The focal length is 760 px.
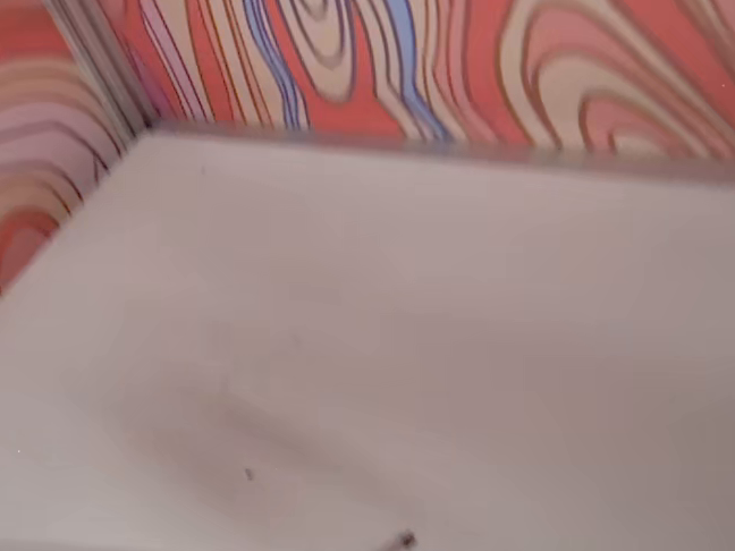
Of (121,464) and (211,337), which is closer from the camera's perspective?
(121,464)

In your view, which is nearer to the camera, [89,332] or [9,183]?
[89,332]

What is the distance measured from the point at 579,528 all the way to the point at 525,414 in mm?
66

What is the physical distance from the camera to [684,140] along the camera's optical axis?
55.2 centimetres

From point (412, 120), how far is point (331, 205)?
0.093 m

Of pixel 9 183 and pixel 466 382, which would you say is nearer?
pixel 466 382

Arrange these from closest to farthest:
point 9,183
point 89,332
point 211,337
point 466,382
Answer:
point 466,382 → point 211,337 → point 89,332 → point 9,183

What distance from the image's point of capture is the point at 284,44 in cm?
67.1

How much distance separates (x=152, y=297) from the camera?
60.3cm

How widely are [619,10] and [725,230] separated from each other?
129 millimetres

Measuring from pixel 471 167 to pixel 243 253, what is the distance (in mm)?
164

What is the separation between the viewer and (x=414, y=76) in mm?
621

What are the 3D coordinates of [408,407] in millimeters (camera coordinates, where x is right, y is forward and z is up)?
(20, 459, -70)

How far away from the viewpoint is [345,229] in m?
0.585

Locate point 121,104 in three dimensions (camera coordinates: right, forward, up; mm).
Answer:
(-258, 809, 175)

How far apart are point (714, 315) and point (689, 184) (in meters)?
0.093

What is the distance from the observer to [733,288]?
1.509ft

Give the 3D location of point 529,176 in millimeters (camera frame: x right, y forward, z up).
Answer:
(91, 562, 55)

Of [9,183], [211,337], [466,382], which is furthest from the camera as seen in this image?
[9,183]

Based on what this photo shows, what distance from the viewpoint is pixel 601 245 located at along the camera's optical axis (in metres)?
0.503

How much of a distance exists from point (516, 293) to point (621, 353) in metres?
0.068

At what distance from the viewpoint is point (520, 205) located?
54.5cm

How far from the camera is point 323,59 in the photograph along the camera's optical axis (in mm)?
656
